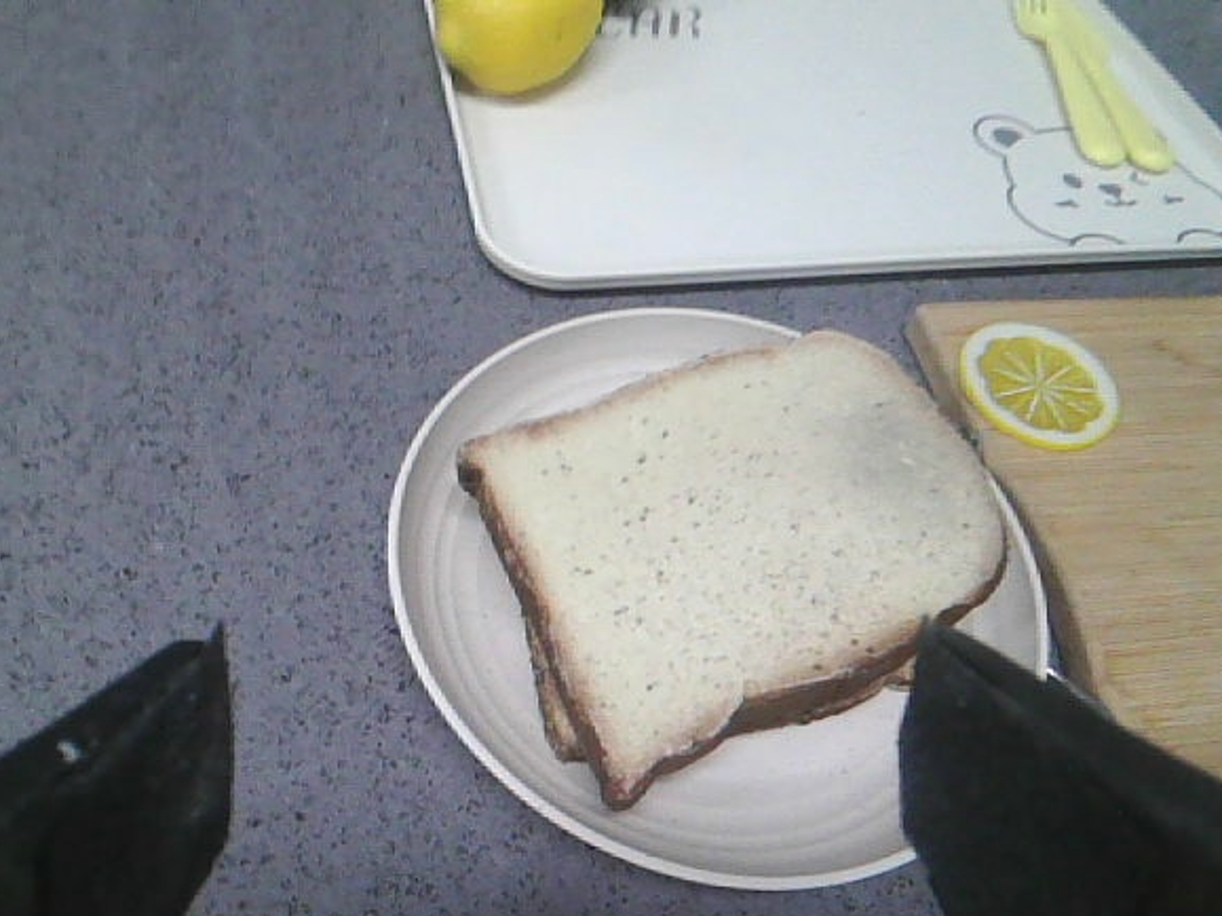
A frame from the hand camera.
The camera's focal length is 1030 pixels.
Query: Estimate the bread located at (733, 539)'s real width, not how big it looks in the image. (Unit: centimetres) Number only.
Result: 14
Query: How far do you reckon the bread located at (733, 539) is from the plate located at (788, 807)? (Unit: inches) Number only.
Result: 3
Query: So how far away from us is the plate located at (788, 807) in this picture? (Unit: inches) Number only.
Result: 11
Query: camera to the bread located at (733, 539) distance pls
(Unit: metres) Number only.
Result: 0.29
